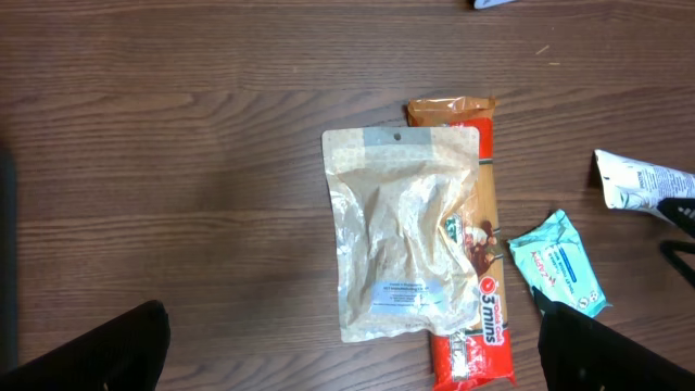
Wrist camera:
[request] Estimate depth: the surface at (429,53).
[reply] around 39.1 cm
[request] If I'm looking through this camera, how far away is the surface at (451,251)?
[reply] around 35.1 cm
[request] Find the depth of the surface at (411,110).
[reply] around 37.7 cm
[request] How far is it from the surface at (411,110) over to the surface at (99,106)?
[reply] around 31.9 cm
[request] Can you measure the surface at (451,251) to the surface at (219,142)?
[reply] around 26.2 cm
